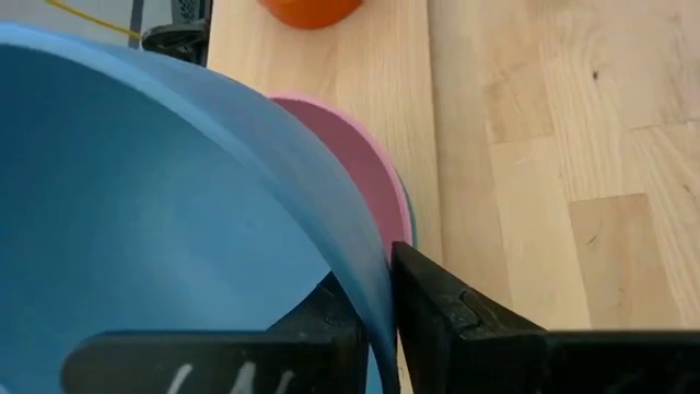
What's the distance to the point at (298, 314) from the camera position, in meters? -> The camera is 0.063 m from the point at (298, 314).
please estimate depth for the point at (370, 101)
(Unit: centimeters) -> Approximately 26.1 cm.
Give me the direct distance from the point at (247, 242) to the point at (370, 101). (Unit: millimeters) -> Looks like 162 mm.
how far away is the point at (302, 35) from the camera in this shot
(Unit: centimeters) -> It's 29.3 cm away.
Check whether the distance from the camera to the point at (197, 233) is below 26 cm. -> yep
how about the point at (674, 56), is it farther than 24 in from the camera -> nope
